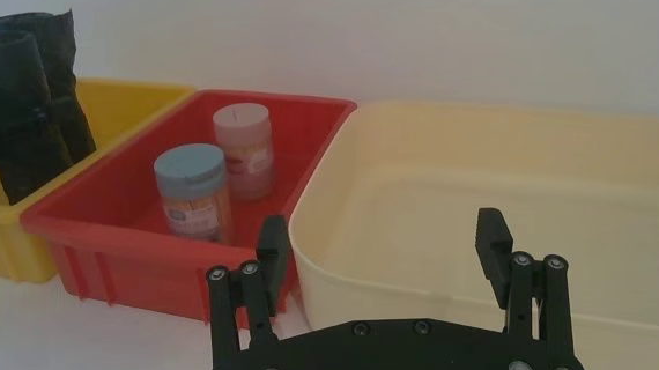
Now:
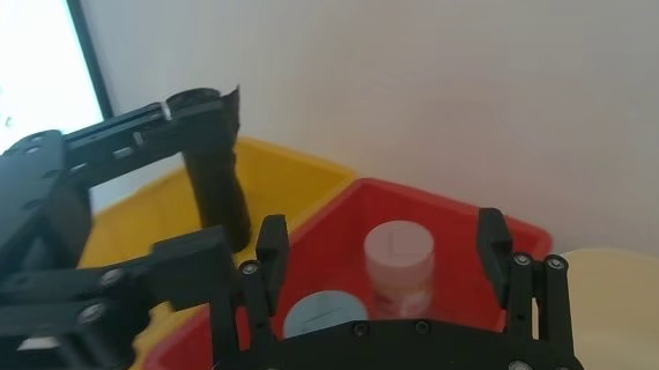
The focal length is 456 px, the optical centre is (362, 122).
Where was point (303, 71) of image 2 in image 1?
[132, 4]
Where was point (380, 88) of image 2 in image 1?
[210, 12]
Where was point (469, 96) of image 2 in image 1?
[286, 10]
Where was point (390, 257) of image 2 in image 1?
[236, 120]
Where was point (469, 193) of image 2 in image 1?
[295, 94]
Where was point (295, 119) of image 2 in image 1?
[127, 54]
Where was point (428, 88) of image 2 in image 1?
[252, 7]
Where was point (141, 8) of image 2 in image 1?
out of view
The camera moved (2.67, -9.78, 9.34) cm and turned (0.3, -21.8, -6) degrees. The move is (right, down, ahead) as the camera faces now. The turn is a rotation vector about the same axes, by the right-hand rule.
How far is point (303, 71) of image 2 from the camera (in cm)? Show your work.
In image 1: (132, 4)
Lens distortion: small
With the camera's turn undone = (132, 4) rotated by (-0.3, 21.8, 6) degrees = (334, 6)
Shift in y = 6 - 71 = -65 px
Pixels from centre = 6 - 122 = -116 px
Depth = (focal length * move down - pixels from centre * move ahead) / shift = (456 * (-9.78) - (-116) * 9.34) / (-65) = (-4459.68 - (-1083.44)) / (-65) = -3376.24 / (-65) = 51.9 cm
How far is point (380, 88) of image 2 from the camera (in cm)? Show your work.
In image 1: (210, 12)
Lens distortion: small
With the camera's turn undone = (210, 12) rotated by (-0.3, 21.8, 6) degrees = (400, 14)
Shift in y = 14 - 88 = -74 px
Pixels from centre = 14 - 122 = -108 px
Depth = (focal length * move down - pixels from centre * move ahead) / shift = (456 * (-9.78) - (-108) * 9.34) / (-74) = (-4459.68 - (-1008.72)) / (-74) = -3450.96 / (-74) = 46.6 cm
